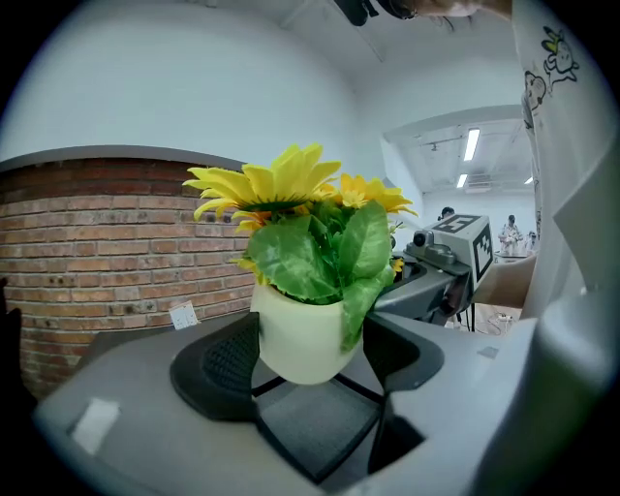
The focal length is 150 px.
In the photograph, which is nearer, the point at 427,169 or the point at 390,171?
the point at 390,171

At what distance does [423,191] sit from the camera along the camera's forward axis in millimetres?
4446

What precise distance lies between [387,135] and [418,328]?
66.58 inches

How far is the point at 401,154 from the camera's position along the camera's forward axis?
9.011 feet

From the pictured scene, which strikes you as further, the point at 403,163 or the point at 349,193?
the point at 403,163

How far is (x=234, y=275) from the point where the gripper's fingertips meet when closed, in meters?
0.636

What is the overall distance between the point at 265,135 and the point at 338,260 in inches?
29.17

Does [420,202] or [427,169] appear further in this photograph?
[420,202]

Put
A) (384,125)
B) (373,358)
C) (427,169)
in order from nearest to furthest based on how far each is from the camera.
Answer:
(373,358) < (384,125) < (427,169)

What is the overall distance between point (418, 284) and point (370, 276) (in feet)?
0.222

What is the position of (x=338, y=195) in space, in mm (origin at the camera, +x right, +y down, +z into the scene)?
(17, -31, 88)

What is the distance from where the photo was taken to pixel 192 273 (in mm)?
494

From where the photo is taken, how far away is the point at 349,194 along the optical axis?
3.64 inches

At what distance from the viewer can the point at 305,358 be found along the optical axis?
74mm

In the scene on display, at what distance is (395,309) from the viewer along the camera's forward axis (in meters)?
0.094

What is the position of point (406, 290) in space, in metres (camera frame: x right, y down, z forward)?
(0.076, 0.037, 0.104)

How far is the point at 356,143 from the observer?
3.725ft

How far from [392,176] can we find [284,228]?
1481 mm

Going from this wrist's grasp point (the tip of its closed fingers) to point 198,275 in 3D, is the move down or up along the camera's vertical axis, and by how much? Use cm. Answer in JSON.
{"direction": "down", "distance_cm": 7.3}

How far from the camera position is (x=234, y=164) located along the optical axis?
517mm

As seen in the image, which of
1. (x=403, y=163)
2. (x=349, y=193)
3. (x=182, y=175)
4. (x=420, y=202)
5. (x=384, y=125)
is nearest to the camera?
(x=349, y=193)

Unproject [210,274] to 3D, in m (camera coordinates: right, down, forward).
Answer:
(-0.434, 0.126, 0.547)

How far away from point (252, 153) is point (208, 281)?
574mm

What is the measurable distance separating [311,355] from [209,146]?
2.161 feet

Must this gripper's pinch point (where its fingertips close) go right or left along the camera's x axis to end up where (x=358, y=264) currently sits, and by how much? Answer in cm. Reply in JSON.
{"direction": "right", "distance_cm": 1.8}

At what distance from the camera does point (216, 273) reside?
1.856ft

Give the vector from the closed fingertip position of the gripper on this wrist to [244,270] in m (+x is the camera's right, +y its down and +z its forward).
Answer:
(-0.330, 0.069, 0.546)
